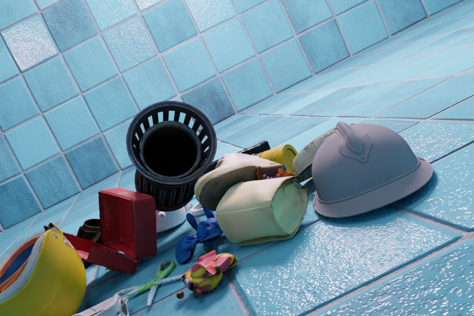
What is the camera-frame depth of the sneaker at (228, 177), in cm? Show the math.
Edge pixels: (203, 207), (278, 162)
True size across the line of sight ≈ 16.2 cm
Size in pixels = sqrt((278 - 203)^2 + (207 - 162)^2) = 87 px
Focal length ≈ 530 px
Distance = focal length * true size / size in pixels = 530 * 16.2 / 87 = 98.7 cm
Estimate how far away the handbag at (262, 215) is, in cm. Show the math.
Edge pixels: (215, 211), (306, 210)
True size across the line of sight ≈ 14.6 cm
Size in pixels = sqrt((306 - 215)^2 + (211 - 210)^2) = 91 px
Distance = focal length * true size / size in pixels = 530 * 14.6 / 91 = 85.0 cm
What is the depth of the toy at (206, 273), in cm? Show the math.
Edge pixels: (232, 254), (194, 295)
True size across the line of sight ≈ 8.2 cm
Size in pixels = sqrt((232 - 194)^2 + (295 - 254)^2) = 56 px
Distance = focal length * true size / size in pixels = 530 * 8.2 / 56 = 77.6 cm
